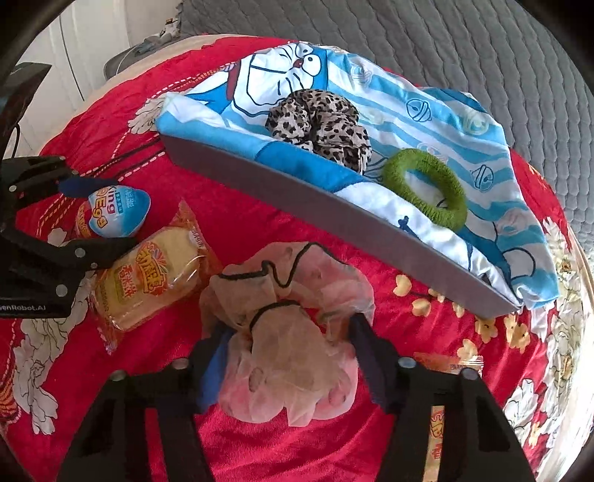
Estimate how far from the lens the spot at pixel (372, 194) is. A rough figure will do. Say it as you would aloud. Eleven centimetres.
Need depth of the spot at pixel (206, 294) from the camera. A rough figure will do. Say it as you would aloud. Ten centimetres.
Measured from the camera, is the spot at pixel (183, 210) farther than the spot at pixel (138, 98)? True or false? False.
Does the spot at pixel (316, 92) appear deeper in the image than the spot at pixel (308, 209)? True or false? True.
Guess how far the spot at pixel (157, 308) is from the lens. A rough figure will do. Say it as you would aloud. Eleven centimetres.
